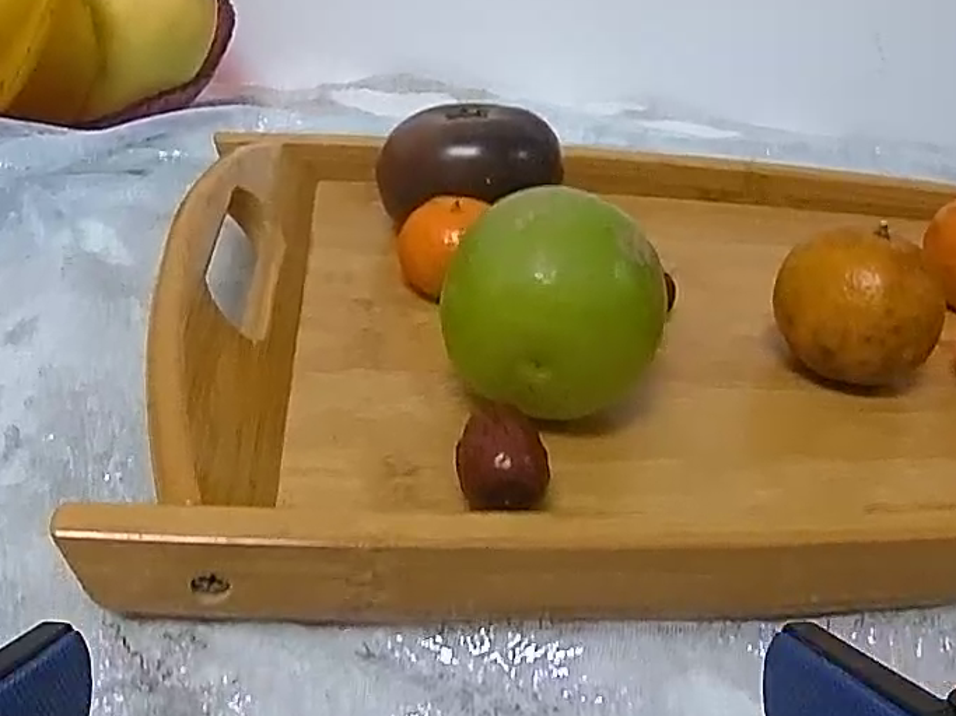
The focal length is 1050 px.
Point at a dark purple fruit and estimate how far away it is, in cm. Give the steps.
Position in the image: (458, 148)
Edges: (376, 175), (553, 133)
Size in the image = √((553 − 376)² + (175 − 133)²) = 182 px
True size ≈ 6.4 cm
Distance = focal length × true size ÷ size in the image = 1050 × 6.4 ÷ 182 = 36.9 cm
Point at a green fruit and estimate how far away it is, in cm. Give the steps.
Position in the image: (552, 299)
Edges: (451, 262), (658, 344)
Size in the image = √((658 − 451)² + (344 − 262)²) = 223 px
True size ≈ 5.5 cm
Distance = focal length × true size ÷ size in the image = 1050 × 5.5 ÷ 223 = 25.9 cm
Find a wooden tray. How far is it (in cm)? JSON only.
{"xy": [738, 488], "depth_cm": 25.9}
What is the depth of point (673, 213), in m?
0.42
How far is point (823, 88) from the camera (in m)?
0.73
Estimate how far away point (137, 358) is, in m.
0.30
